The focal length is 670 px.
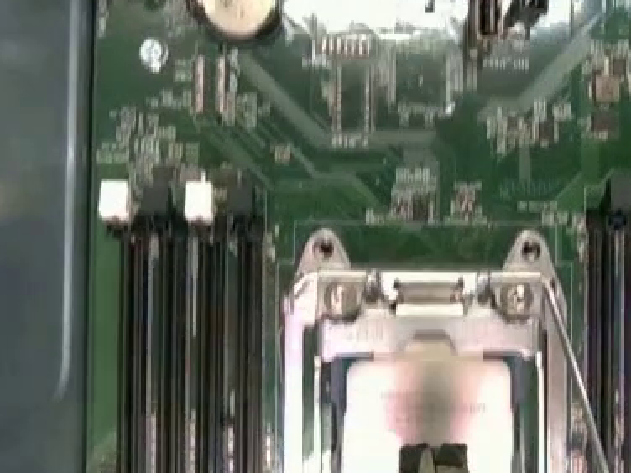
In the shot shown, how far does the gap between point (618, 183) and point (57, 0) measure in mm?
147

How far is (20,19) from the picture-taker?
0.152m

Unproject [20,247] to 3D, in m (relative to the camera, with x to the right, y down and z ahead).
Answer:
(-0.066, 0.002, 0.157)

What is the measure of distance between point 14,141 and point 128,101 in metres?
0.039

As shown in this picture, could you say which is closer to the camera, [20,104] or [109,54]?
[20,104]

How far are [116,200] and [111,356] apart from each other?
1.73 inches

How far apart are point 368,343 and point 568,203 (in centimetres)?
6.6

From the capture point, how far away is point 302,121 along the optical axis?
0.181 meters

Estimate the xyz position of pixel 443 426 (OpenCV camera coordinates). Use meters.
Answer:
(0.033, 0.049, 0.171)

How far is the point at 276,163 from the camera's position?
18.2cm

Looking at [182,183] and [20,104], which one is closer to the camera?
[20,104]

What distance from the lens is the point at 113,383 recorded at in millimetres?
184

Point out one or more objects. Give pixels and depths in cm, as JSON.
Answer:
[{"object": "cpu", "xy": [420, 398], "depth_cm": 17.3}]

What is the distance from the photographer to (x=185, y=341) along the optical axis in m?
0.183

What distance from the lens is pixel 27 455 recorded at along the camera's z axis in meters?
0.164

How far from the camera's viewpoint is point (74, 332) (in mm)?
182

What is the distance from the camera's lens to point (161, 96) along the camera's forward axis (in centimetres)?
18.3

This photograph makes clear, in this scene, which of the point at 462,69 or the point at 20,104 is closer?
the point at 20,104
